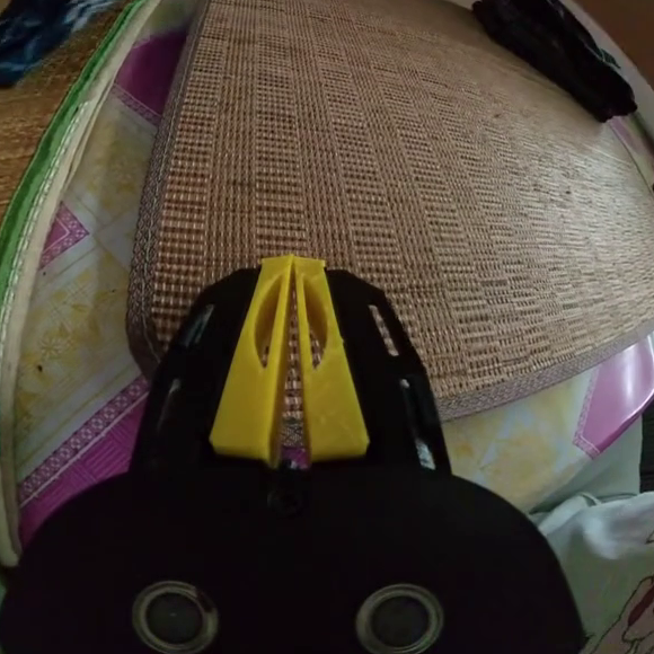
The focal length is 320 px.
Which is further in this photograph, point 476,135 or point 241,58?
point 476,135

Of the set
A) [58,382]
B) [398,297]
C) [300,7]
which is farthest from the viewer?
[300,7]

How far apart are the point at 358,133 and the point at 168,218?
23.2cm

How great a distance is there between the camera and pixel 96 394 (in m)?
0.20

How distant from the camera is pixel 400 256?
289 mm

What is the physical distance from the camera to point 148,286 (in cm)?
20.6

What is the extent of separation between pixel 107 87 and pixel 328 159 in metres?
0.28

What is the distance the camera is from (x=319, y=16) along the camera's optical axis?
37.6 cm

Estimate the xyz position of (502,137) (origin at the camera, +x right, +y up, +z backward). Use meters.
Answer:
(0.293, 0.287, -0.407)

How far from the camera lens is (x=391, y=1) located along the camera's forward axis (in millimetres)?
485

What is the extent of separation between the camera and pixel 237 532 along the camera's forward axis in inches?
1.93

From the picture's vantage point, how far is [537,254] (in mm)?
355

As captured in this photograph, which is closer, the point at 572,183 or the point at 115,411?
the point at 115,411

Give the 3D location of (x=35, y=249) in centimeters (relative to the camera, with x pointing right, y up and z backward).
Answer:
(-24.2, 5.1, -18.8)

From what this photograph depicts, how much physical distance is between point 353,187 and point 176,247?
17.9 centimetres

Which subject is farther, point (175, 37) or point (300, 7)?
point (300, 7)

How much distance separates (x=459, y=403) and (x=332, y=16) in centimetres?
63.3

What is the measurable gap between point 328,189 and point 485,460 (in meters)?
0.30

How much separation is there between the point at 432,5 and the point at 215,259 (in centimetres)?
96.5

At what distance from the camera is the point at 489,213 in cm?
34.5

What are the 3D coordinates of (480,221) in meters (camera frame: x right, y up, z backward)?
(0.183, 0.115, -0.336)

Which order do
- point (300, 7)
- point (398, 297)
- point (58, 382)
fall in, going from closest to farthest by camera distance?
1. point (58, 382)
2. point (398, 297)
3. point (300, 7)

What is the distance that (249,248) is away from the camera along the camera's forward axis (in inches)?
9.59
